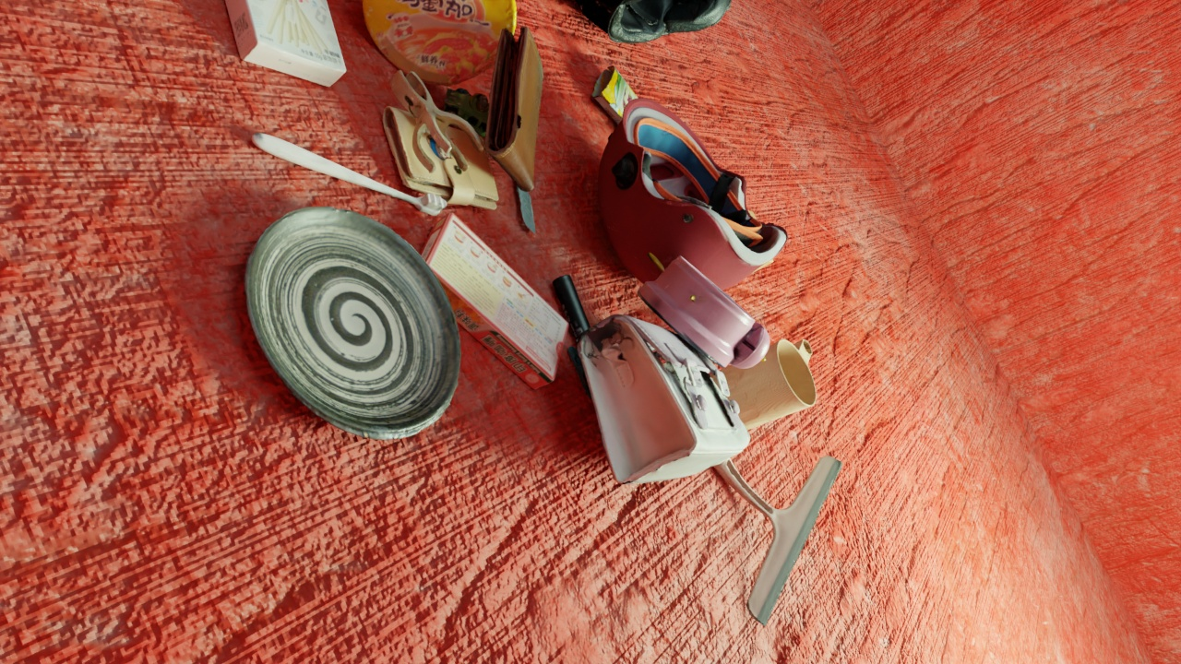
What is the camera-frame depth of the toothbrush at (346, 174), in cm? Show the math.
Edges: (251, 139), (443, 209)
Physical size parallel to the image plane ~ 16.5 cm
Size in pixels = sqrt((443 - 251)**2 + (209 - 139)**2) = 204 px
Focal length ~ 850 px
Distance = focal length * physical size / size in pixels = 850 * 16.5 / 204 = 68.8 cm
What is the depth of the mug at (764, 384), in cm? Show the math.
Edges: (728, 387), (811, 355)
Physical size parallel to the image plane ~ 10.7 cm
Size in pixels = sqrt((811 - 728)**2 + (387 - 355)**2) = 89 px
Distance = focal length * physical size / size in pixels = 850 * 10.7 / 89 = 102.2 cm
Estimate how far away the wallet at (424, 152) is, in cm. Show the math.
Edges: (385, 109), (496, 207)
Physical size parallel to the image plane ~ 13.7 cm
Size in pixels = sqrt((496 - 385)**2 + (207 - 109)**2) = 148 px
Distance = focal length * physical size / size in pixels = 850 * 13.7 / 148 = 78.7 cm
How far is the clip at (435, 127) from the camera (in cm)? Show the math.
Edges: (392, 77), (487, 172)
Physical size parallel to the image plane ~ 12.0 cm
Size in pixels = sqrt((487 - 392)**2 + (172 - 77)**2) = 134 px
Distance = focal length * physical size / size in pixels = 850 * 12.0 / 134 = 76.1 cm
